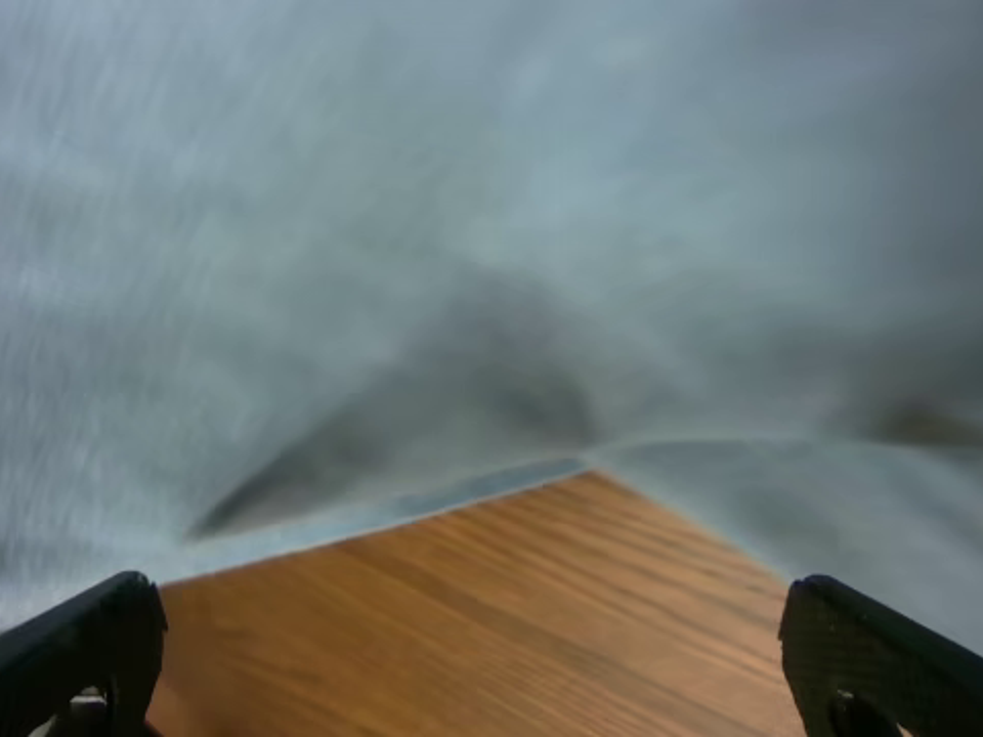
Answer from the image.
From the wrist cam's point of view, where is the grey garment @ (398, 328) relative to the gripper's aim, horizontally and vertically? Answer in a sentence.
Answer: The lateral and vertical move bringing the gripper in line with the grey garment @ (398, 328) is 1.9 centimeters to the left and 0.9 centimeters up.
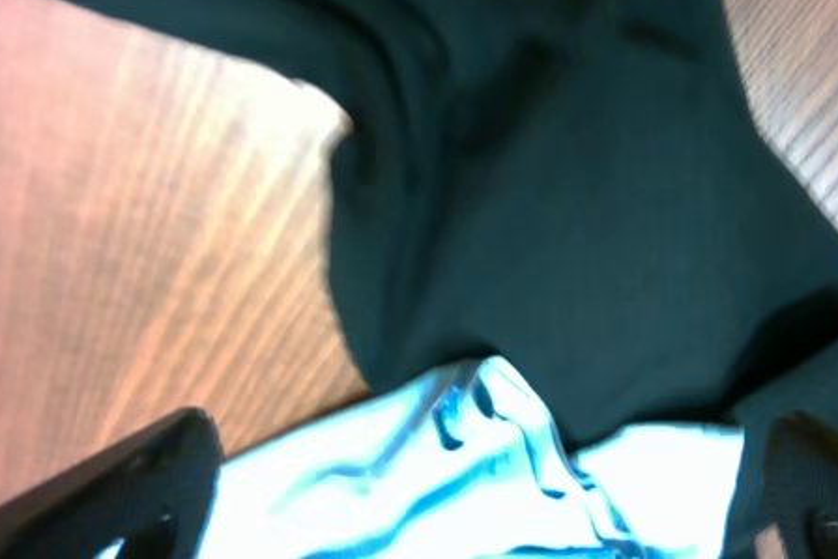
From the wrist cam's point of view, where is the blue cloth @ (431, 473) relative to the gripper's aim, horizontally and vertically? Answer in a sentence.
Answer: The lateral and vertical move bringing the gripper in line with the blue cloth @ (431, 473) is 2.7 centimeters to the left and 14.4 centimeters down.
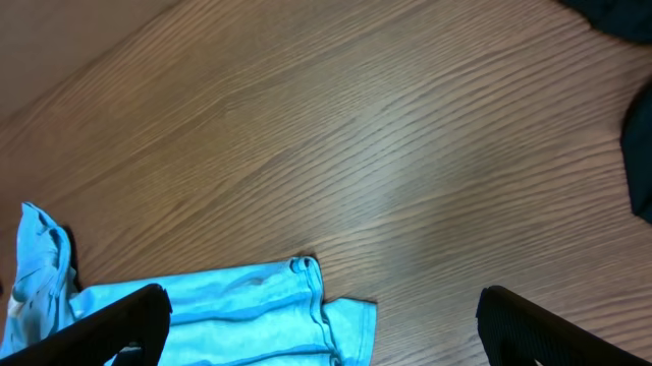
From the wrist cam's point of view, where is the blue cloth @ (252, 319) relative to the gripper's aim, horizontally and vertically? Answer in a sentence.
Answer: The lateral and vertical move bringing the gripper in line with the blue cloth @ (252, 319) is 9.4 centimeters to the left and 27.0 centimeters down.
